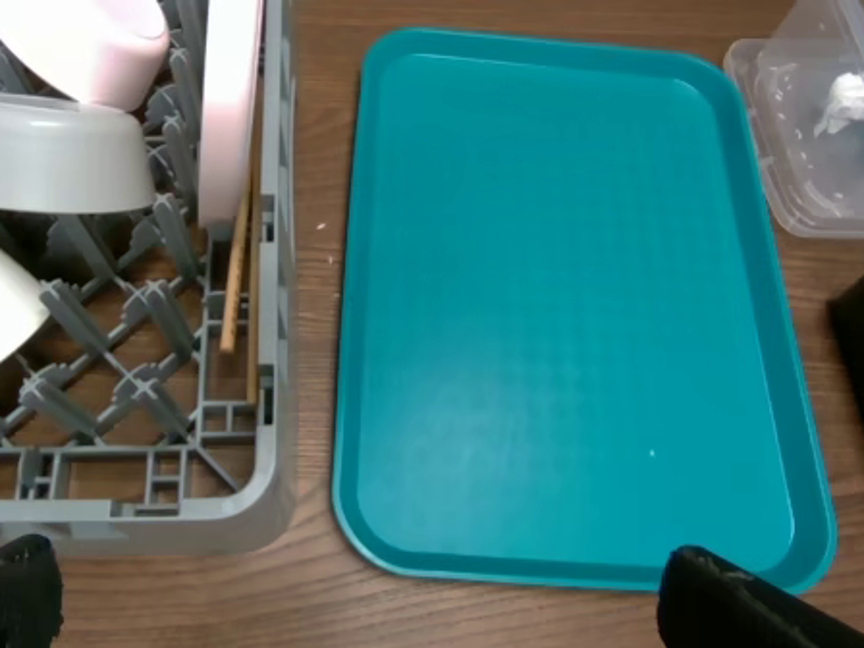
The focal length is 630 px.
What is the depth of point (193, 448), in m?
0.357
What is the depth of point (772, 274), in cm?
43.5
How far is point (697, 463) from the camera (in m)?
0.394
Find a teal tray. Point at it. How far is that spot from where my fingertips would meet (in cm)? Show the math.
Where the fingertips would meet: pixel (355, 571), depth: about 9.5 cm
Teal tray: pixel (577, 427), depth: about 39.7 cm
Forward = object depth - fingertip depth = 39.7 - 9.5 = 30.2 cm
Right of the fingertips: about 13.8 cm
Down from the fingertips: about 1.6 cm
Straight-line distance = sqrt(forward^2 + right^2 + down^2) = sqrt(30.2^2 + 13.8^2 + 1.6^2) = 33.2 cm
